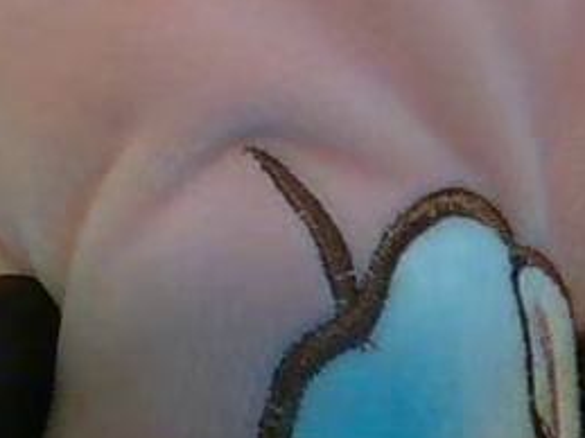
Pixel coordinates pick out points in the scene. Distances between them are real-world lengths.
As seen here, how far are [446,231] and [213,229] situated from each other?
20 millimetres

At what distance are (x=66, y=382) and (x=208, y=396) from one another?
0.01 metres

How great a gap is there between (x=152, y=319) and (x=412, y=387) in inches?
0.88

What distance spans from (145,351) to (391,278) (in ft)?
0.07

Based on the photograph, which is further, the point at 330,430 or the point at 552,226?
the point at 552,226

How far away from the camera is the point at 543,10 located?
9.1cm

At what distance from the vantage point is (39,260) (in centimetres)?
8.7

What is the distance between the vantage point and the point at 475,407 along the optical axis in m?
0.08

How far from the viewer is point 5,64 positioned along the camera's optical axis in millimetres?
82

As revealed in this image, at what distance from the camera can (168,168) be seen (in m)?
0.08

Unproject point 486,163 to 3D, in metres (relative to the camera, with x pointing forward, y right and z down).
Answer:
(0.089, 0.018, -0.005)

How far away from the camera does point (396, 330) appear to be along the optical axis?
0.08m

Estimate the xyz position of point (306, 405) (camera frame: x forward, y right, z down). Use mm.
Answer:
(74, 1, 15)

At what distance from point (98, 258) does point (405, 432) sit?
3.0 cm

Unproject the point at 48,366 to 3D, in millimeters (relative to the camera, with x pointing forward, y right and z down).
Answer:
(79, -21, 13)

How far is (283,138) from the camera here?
0.08 m

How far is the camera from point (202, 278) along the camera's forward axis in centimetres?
7.6

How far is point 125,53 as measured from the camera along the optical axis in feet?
0.26
